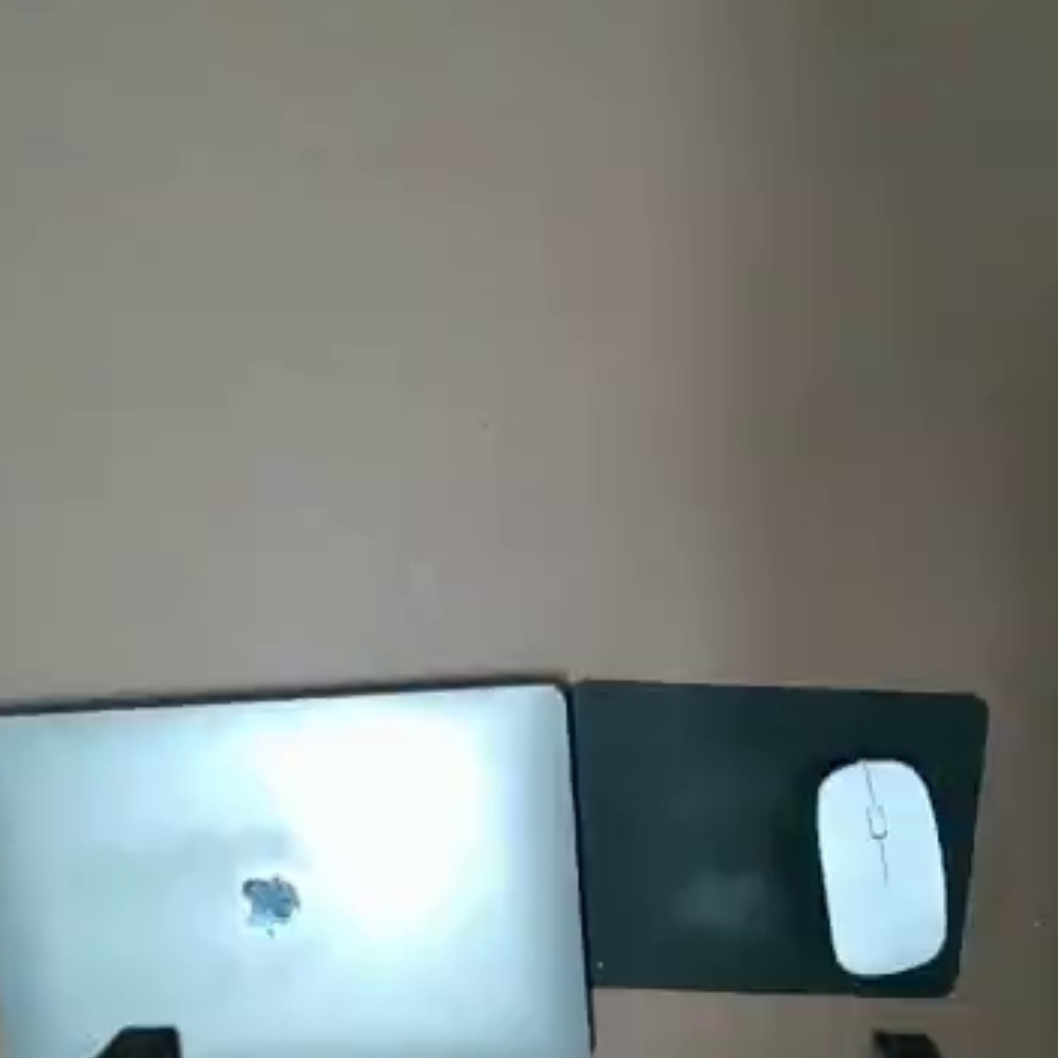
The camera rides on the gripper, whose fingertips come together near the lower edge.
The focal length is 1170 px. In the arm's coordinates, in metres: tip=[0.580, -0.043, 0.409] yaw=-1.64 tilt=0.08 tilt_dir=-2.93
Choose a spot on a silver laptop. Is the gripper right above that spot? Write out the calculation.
Silver laptop: pixel (328, 888)
Going straight down, the gripper lands at: (574, 600)
Error right in the picture: about -0.124 m
Error up in the picture: about -0.143 m
Picture right, in the arm's axes = (cos(yaw), sin(yaw)) = (cos(-1.64), sin(-1.64)) = (-0.069, -0.998)
Picture up, in the arm's axes = (-sin(yaw), cos(yaw)) = (0.998, -0.069)
Move = error right * picture right + error up * picture up = -0.124 * (-0.069, -0.998) + (-0.143) * (0.998, -0.069) = (-0.134, 0.134) m
Target = tip + move = (0.580, -0.043) + (-0.134, 0.134) = (0.446, 0.091) m
Distance to move = sqrt((-0.134)^2 + 0.134^2) = 0.190 m
Lined up (within 0.02 m)? 0.190 >= 0.02, so no
